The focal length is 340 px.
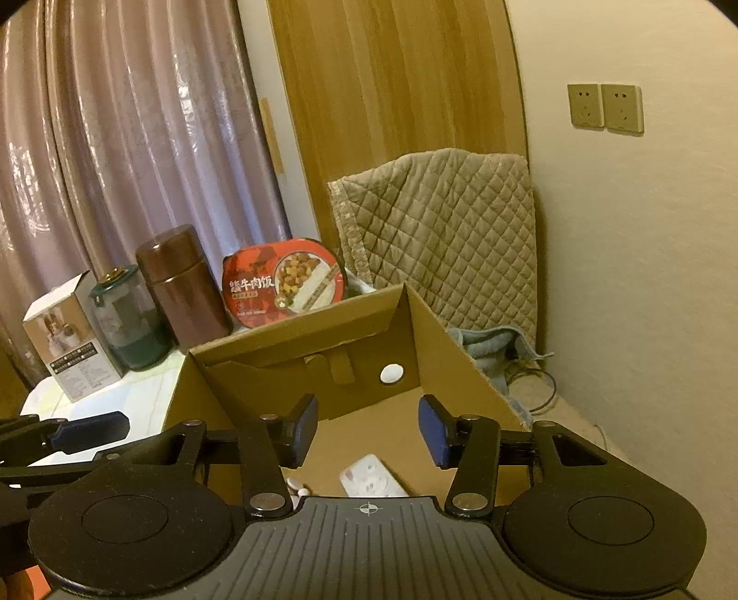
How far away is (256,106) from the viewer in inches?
42.51

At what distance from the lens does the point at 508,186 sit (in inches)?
23.88

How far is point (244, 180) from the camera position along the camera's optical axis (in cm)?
125.6

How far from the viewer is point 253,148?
117.1cm

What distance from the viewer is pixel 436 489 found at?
0.873ft

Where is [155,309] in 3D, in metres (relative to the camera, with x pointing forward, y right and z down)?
(0.502, -0.357, -0.017)

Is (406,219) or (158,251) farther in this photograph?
(406,219)

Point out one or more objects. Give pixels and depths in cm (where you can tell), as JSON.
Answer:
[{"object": "green-lidded glass jar", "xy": [129, 319]}, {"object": "brown canister", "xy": [184, 286], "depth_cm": 47.0}, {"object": "white carton", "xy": [69, 337]}, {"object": "red ready-meal tub", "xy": [286, 282], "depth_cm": 50.5}, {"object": "open cardboard box", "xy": [295, 333], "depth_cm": 29.7}]

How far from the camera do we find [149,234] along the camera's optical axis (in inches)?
46.99

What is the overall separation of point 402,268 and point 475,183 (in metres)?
0.218

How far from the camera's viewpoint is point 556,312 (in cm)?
76.6

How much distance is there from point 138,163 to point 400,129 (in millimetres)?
1113

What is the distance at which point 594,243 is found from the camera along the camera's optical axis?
0.586 m

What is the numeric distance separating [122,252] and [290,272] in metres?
1.128

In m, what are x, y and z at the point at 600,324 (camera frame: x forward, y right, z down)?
(0.633, 0.507, 0.010)

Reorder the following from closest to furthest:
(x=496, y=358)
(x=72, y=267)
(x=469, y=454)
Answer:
(x=469, y=454) → (x=496, y=358) → (x=72, y=267)

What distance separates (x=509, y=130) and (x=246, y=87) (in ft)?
3.228

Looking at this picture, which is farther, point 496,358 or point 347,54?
point 496,358
